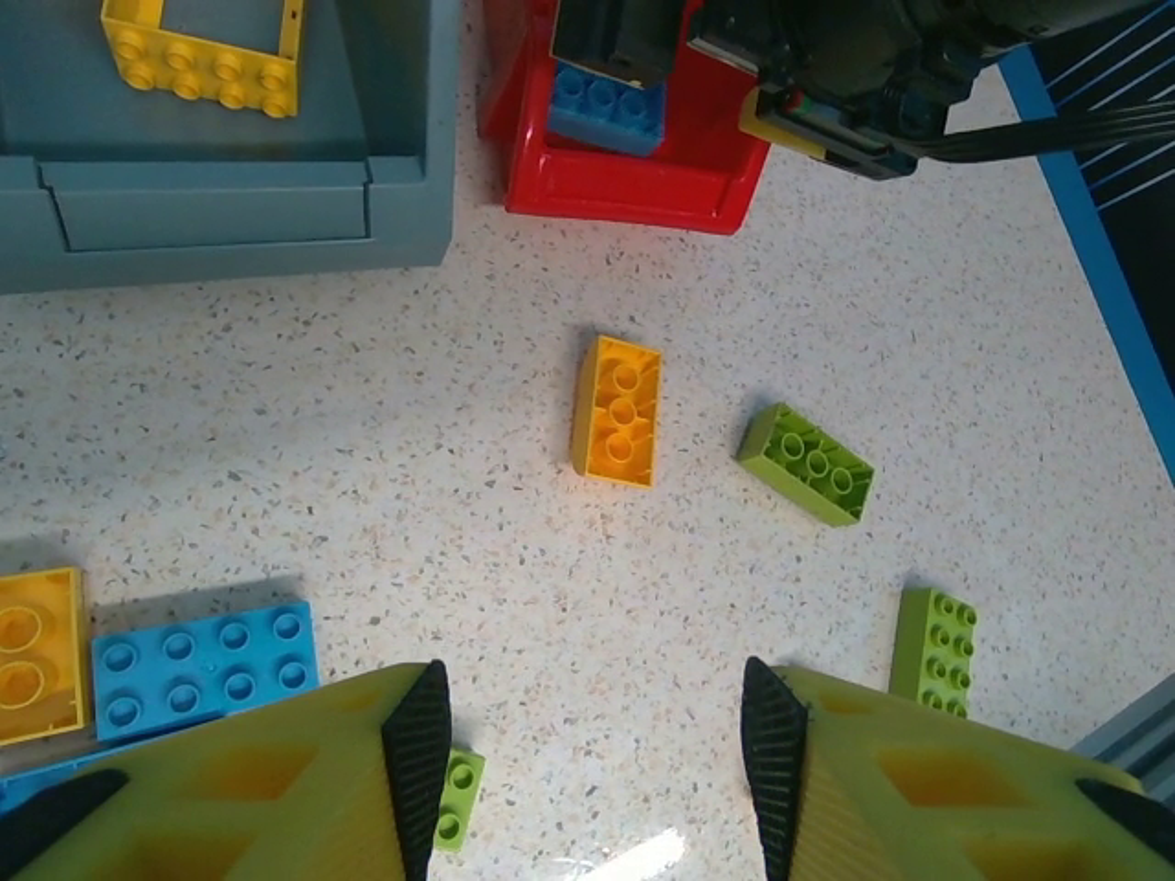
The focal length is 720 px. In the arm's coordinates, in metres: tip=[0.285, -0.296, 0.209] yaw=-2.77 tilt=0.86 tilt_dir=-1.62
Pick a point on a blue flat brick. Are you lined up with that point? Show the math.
Blue flat brick: pixel (199, 667)
Going straight down, the gripper lands at: (369, 670)
Error right in the image ≈ -0.057 m
Error up in the image ≈ 0.001 m
Image right, in the arm's axes = (cos(yaw), sin(yaw)) = (cos(-2.77), sin(-2.77)) = (-0.932, -0.363)
Image up, in the arm's axes = (-sin(yaw), cos(yaw)) = (0.363, -0.932)
Move = error right × image right + error up × image up = -0.057 × (-0.932, -0.363) + 0.001 × (0.363, -0.932) = (0.053, 0.020) m
New position = tip + move = (0.285, -0.296) + (0.053, 0.020) = (0.338, -0.276) m
Length of the move = √(0.053² + 0.020²) = 0.057 m
Lined up (within 0.02 m)? 0.057 ≥ 0.02, so no
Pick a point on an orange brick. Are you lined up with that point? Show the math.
Orange brick: pixel (617, 410)
Going straight down, the gripper lands at: (369, 670)
Error right in the image ≈ 0.093 m
Error up in the image ≈ 0.109 m
Image right, in the arm's axes = (cos(yaw), sin(yaw)) = (cos(-2.77), sin(-2.77)) = (-0.932, -0.363)
Image up, in the arm's axes = (-sin(yaw), cos(yaw)) = (0.363, -0.932)
Move = error right × image right + error up × image up = 0.093 × (-0.932, -0.363) + 0.109 × (0.363, -0.932) = (-0.047, -0.135) m
New position = tip + move = (0.285, -0.296) + (-0.047, -0.135) = (0.238, -0.431) m
Length of the move = √((-0.047)² + (-0.135)²) = 0.143 m
Lined up (within 0.02 m)? 0.143 ≥ 0.02, so no
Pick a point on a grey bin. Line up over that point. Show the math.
Grey bin: pixel (221, 202)
Going straight down, the gripper lands at: (369, 670)
Error right in the image ≈ -0.069 m
Error up in the image ≈ 0.144 m
Image right, in the arm's axes = (cos(yaw), sin(yaw)) = (cos(-2.77), sin(-2.77)) = (-0.932, -0.363)
Image up, in the arm's axes = (-sin(yaw), cos(yaw)) = (0.363, -0.932)
Move = error right × image right + error up × image up = -0.069 × (-0.932, -0.363) + 0.144 × (0.363, -0.932) = (0.117, -0.109) m
New position = tip + move = (0.285, -0.296) + (0.117, -0.109) = (0.402, -0.405) m
Length of the move = √(0.117² + (-0.109)²) = 0.160 m
Already lined up (within 0.02 m)? 0.160 ≥ 0.02, so no
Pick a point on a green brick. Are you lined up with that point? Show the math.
Green brick: pixel (806, 463)
Going straight down, the gripper lands at: (369, 670)
Error right in the image ≈ 0.192 m
Error up in the image ≈ 0.095 m
Image right, in the arm's axes = (cos(yaw), sin(yaw)) = (cos(-2.77), sin(-2.77)) = (-0.932, -0.363)
Image up, in the arm's axes = (-sin(yaw), cos(yaw)) = (0.363, -0.932)
Move = error right × image right + error up × image up = 0.192 × (-0.932, -0.363) + 0.095 × (0.363, -0.932) = (-0.144, -0.158) m
New position = tip + move = (0.285, -0.296) + (-0.144, -0.158) = (0.141, -0.454) m
Length of the move = √((-0.144)² + (-0.158)²) = 0.214 m
Lined up (within 0.02 m)? 0.214 ≥ 0.02, so no
